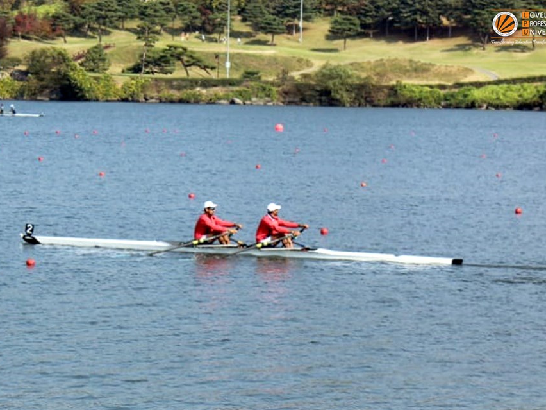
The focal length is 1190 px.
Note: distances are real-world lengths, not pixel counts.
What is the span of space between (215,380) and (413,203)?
2876 centimetres

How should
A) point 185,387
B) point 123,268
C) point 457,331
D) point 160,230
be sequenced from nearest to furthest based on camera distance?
1. point 185,387
2. point 457,331
3. point 123,268
4. point 160,230

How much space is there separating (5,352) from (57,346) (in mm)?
1198

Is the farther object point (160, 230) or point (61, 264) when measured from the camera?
point (160, 230)

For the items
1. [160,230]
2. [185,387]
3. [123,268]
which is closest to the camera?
[185,387]

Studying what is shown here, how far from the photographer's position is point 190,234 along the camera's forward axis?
4284 cm

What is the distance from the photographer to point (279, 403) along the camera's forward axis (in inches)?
921

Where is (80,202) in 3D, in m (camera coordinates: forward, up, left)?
(50.32, 0.11, 8.11)

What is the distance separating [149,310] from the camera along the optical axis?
30.3 meters

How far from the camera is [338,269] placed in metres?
35.7

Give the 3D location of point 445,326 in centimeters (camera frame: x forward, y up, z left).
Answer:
(2929, -297, -422)

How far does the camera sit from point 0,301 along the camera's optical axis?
30.7m

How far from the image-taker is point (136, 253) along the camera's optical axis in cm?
3739

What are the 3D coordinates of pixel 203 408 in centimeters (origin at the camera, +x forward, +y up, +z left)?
(2303, -392, 134)

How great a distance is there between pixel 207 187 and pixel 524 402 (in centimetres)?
3438

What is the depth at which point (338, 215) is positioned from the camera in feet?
159

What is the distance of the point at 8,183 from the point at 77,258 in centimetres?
2090

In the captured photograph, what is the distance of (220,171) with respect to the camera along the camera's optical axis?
64368mm

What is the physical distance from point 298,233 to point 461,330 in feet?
28.2

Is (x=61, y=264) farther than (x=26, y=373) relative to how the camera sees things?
Yes

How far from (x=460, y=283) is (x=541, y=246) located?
335 inches

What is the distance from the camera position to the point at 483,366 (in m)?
26.1
